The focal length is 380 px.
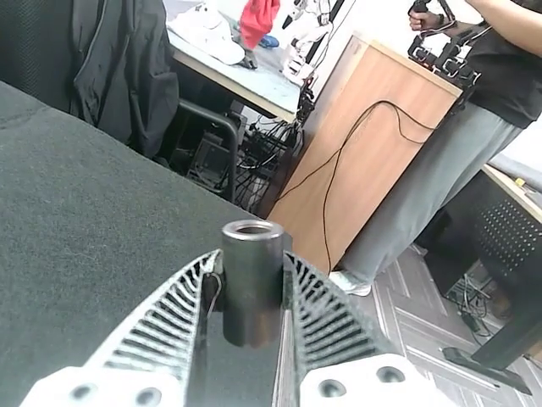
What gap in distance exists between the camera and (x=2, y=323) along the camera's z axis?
0.21 m

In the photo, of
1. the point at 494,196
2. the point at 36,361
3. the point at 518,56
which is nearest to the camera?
the point at 36,361

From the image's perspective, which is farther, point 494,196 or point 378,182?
point 494,196

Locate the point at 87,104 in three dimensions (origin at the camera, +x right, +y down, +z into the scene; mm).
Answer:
(-369, -189, 733)

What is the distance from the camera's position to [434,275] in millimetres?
2387

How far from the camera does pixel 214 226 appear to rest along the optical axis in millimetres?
371

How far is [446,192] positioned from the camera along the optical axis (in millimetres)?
1466

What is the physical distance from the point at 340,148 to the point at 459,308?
1319 mm

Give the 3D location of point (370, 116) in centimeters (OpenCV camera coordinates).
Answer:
(32.9, -32.0, 140.3)

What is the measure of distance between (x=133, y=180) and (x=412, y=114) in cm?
121.1

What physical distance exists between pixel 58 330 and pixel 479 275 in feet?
7.65

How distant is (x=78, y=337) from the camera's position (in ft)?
0.74

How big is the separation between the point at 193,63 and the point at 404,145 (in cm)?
80.7

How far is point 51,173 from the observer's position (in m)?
0.32

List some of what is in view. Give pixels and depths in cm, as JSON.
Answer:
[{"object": "grey sleeve", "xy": [252, 292], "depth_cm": 12.4}]

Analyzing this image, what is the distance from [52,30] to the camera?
0.60m

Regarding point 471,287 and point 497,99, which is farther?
point 471,287

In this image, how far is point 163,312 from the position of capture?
0.330 ft
